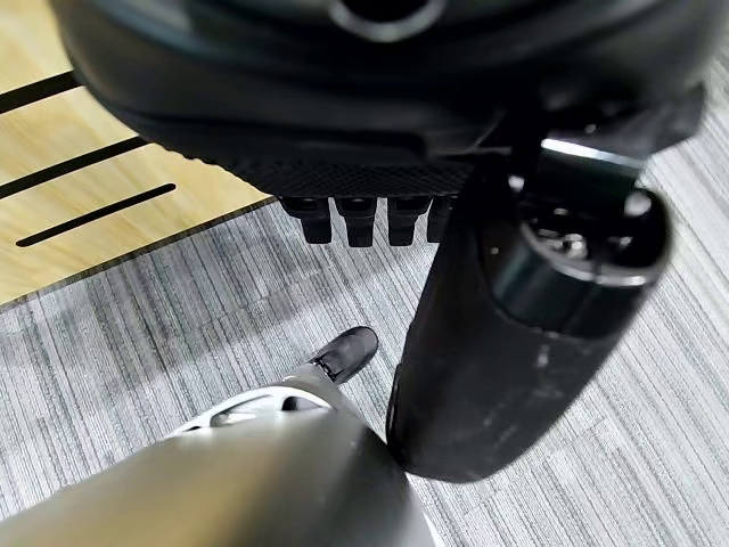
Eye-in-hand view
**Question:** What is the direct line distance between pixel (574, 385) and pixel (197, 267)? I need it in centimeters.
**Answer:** approx. 64.5 cm

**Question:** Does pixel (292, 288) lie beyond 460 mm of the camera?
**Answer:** yes

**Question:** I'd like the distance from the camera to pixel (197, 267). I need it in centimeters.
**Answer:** approx. 59.9 cm

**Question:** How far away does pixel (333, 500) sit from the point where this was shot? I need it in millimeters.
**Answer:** approx. 69 mm

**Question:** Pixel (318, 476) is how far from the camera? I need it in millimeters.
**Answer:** approx. 74 mm

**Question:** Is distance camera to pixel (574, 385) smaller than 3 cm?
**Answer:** no

